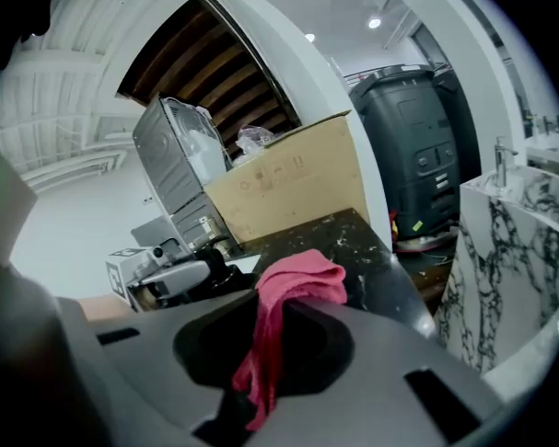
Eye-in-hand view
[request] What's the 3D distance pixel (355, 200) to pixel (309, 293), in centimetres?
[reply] It comes to 39.6 centimetres.
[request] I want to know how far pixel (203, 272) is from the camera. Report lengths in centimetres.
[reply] About 13.4 centimetres.
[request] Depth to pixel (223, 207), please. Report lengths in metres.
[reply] It's 0.503 metres away.
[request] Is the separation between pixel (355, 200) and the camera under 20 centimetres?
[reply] no
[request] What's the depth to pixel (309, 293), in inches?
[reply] The depth is 3.8 inches.
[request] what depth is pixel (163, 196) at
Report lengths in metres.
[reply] Estimated at 0.869 metres.
